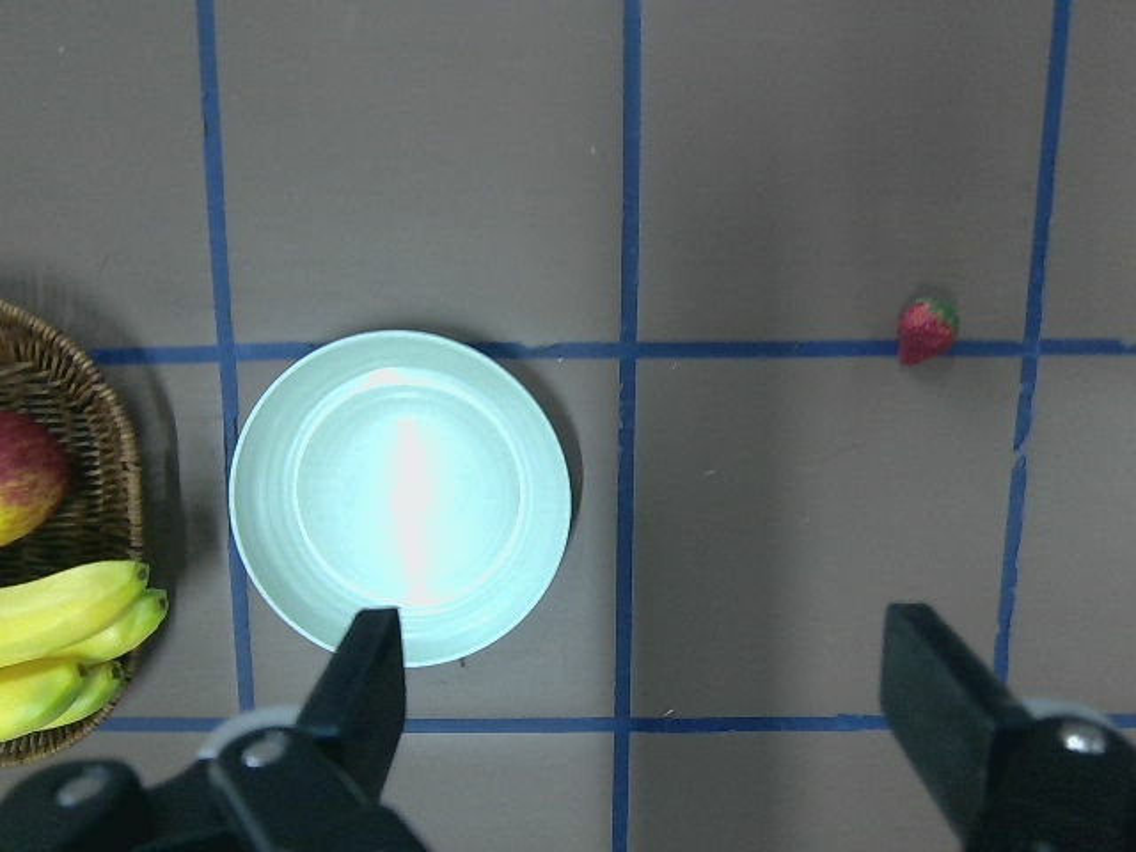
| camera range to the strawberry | 459 millimeters. |
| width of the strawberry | 31 millimeters. |
